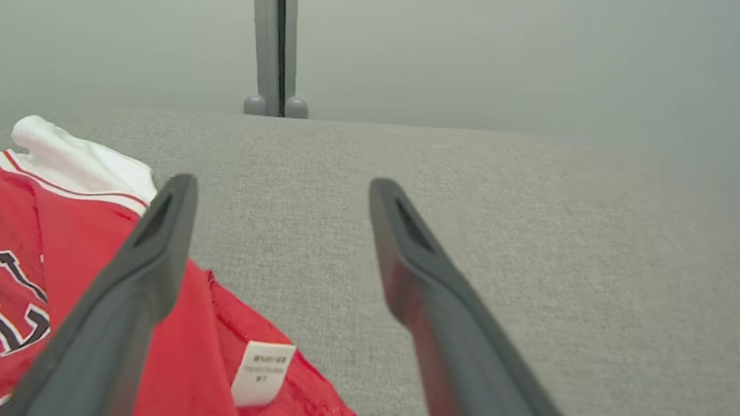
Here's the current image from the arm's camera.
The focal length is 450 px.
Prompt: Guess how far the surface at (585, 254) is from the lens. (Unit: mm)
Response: Somewhere near 336 millimeters.

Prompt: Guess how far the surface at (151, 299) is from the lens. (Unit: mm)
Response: Somewhere near 76 millimeters.

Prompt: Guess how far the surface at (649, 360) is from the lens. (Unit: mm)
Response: Somewhere near 279 millimeters.

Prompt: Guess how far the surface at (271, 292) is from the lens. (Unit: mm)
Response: Somewhere near 266 millimeters.

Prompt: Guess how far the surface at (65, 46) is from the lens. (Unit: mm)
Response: Somewhere near 646 millimeters.

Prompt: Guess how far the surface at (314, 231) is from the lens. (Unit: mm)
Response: Somewhere near 310 millimeters.

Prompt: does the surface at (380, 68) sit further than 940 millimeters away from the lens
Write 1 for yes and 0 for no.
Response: 0

